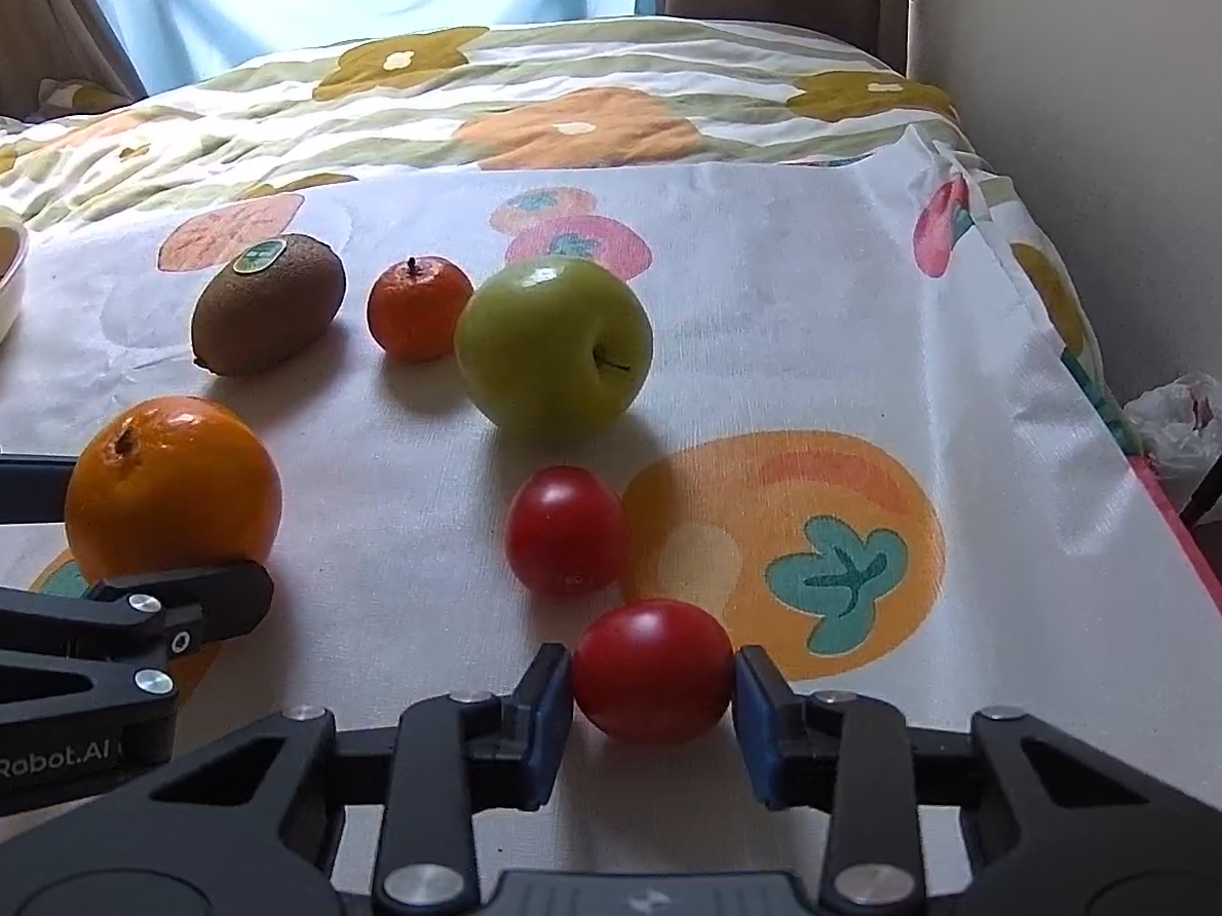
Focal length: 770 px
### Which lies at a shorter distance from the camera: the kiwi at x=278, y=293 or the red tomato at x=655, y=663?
The red tomato sits closer.

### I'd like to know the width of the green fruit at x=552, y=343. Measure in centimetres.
I'd say 5.4cm.

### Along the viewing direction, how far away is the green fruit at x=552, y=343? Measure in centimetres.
About 19.2cm.

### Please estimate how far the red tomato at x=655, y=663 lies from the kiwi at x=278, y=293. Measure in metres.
Best guess: 0.191m.

